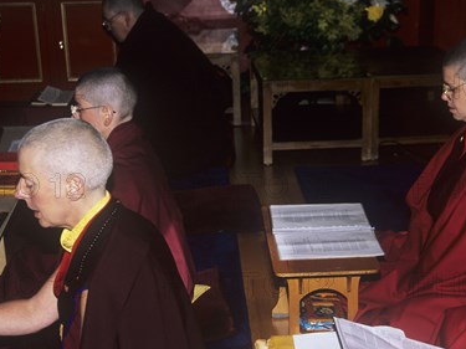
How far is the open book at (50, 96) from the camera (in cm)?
631.2
